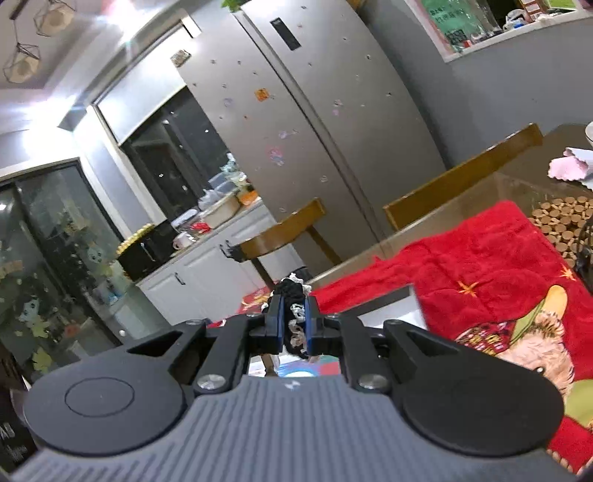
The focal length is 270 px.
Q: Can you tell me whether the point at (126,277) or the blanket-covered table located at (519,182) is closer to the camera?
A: I'd say the blanket-covered table located at (519,182).
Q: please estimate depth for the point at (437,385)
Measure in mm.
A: I'd say 50 millimeters.
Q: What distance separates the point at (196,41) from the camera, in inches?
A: About 42.5 inches from the camera.
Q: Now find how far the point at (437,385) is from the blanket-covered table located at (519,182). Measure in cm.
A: Straight line: 52.3 centimeters.
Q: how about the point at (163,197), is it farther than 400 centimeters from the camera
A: No
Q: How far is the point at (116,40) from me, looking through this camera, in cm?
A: Close to 139.2 centimeters.
